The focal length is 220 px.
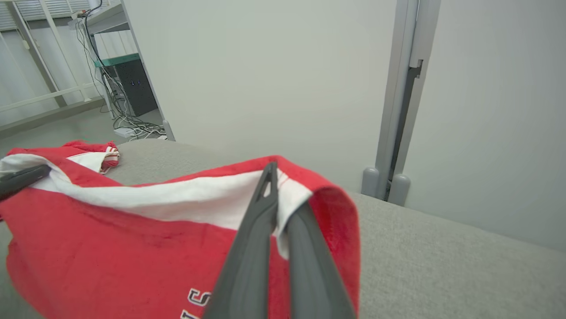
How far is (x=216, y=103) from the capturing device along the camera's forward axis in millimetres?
772

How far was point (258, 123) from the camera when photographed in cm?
70.1

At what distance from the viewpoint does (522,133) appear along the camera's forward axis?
0.35 metres

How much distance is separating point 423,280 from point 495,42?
0.38 meters

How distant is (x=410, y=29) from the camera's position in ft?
1.25

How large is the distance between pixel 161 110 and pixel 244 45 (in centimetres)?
62.3

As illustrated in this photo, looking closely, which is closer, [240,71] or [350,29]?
[350,29]

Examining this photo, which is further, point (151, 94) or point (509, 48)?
point (151, 94)

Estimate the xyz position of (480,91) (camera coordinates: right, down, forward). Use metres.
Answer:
(0.347, -0.115, 0.360)

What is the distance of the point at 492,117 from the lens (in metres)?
0.37

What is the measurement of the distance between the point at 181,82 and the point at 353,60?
66.6 cm

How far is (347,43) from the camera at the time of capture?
1.470ft

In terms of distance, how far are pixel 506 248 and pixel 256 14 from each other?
24.72 inches

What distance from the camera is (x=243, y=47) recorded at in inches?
23.42

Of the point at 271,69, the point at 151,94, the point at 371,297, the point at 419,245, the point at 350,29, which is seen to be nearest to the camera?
the point at 371,297

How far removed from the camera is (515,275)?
0.19 m

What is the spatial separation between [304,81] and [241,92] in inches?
9.09

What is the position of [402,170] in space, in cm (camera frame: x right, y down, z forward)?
(28.7, 3.1, 50.8)

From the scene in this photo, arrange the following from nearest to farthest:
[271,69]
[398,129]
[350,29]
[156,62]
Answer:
1. [350,29]
2. [398,129]
3. [271,69]
4. [156,62]

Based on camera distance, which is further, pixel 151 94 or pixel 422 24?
pixel 151 94

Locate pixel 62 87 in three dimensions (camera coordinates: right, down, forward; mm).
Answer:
(-2171, -688, 2045)

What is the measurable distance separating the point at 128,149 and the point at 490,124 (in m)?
0.75

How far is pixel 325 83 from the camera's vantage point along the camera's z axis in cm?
51.4
